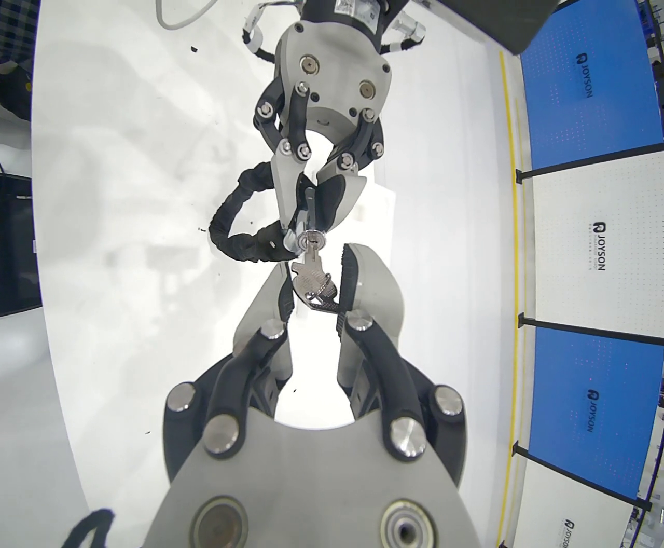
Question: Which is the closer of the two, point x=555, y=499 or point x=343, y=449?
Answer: Point x=343, y=449

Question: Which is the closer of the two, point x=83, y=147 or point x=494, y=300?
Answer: Point x=83, y=147

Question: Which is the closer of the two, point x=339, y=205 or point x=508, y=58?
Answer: Point x=339, y=205

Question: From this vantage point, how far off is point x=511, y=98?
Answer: Approx. 2.29 meters

